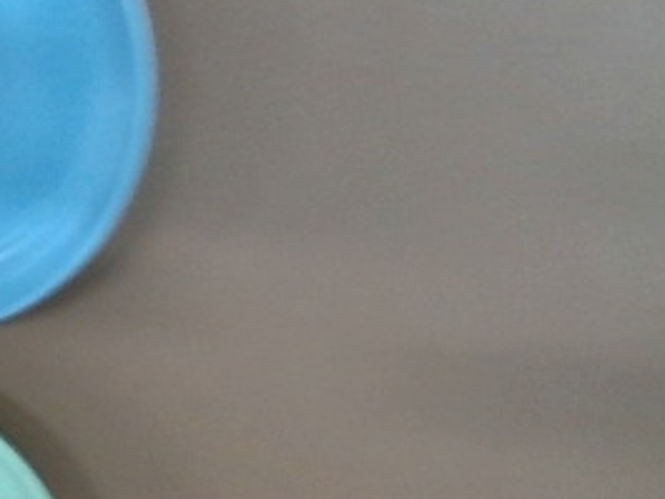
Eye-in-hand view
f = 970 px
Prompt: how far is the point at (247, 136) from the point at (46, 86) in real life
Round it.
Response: 0.08 metres.

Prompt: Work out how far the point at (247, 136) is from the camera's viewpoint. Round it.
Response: 0.37 metres.

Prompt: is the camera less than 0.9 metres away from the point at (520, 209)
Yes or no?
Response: Yes.

